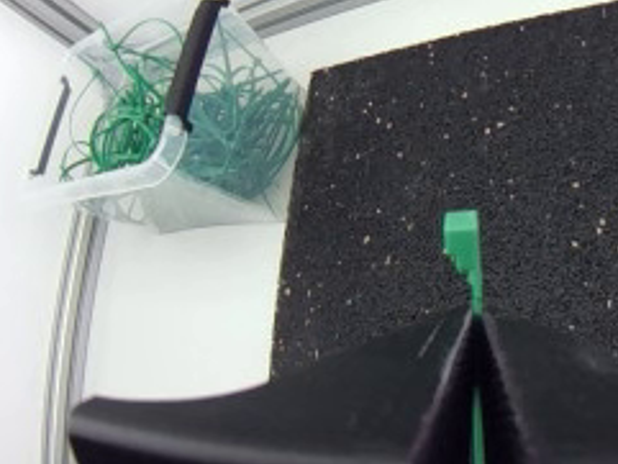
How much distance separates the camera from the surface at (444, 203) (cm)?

43.9 centimeters

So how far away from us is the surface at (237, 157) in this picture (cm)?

51.1 centimeters

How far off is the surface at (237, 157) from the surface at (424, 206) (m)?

0.172 meters

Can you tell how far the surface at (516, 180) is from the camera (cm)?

40.6 centimeters

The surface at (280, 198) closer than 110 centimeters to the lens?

yes

